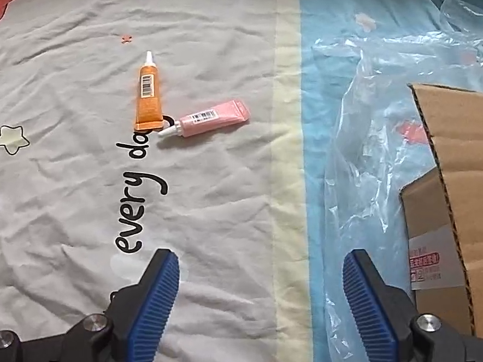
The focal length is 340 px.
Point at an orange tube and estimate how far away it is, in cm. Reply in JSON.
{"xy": [148, 96], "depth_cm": 26.2}
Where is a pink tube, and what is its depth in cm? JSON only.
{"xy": [207, 120], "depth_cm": 26.2}
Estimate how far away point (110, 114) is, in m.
0.261
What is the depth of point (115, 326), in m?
0.075
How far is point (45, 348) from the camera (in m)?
0.066
